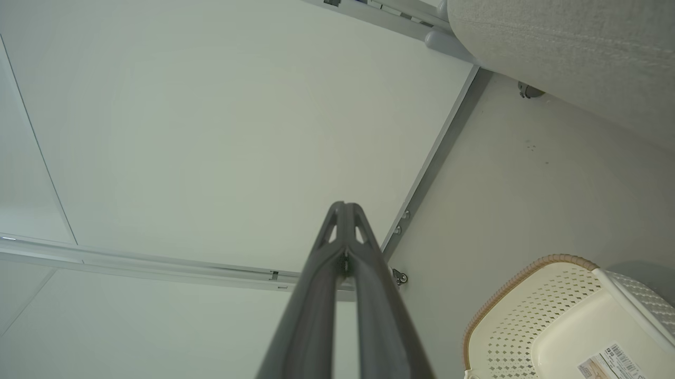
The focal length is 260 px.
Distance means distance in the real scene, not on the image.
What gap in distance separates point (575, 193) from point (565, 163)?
0.064 metres

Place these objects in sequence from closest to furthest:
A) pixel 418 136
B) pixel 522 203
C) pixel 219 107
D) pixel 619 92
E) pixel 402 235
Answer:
pixel 619 92
pixel 522 203
pixel 219 107
pixel 418 136
pixel 402 235

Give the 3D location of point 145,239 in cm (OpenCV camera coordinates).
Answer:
(-71.8, 19.1, 96.0)

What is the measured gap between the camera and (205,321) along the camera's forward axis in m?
0.842

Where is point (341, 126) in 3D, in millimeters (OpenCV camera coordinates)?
(15, -186, 768)

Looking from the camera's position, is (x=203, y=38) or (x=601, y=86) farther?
(x=203, y=38)

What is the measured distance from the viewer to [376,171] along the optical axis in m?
0.864

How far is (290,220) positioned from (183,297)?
45.1 cm

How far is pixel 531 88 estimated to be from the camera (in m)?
0.549

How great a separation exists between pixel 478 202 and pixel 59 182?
50.68 inches

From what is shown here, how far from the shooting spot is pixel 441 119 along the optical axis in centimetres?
77.4

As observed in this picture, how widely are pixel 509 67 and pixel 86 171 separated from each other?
1.116 m

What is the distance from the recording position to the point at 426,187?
37.51 inches

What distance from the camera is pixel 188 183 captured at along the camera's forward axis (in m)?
0.840

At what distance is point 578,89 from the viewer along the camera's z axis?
0.221 meters

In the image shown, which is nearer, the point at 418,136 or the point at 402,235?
the point at 418,136

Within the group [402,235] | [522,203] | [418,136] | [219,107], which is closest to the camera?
[522,203]

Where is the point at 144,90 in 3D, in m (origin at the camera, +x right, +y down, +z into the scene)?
(-0.508, -0.263, 0.670)

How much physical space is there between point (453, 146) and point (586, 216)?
0.446 metres

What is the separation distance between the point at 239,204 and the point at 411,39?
0.730 m

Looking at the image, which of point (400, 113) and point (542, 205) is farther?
point (400, 113)

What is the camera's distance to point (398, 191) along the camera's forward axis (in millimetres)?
916

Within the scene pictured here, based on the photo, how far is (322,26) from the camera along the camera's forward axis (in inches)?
24.49
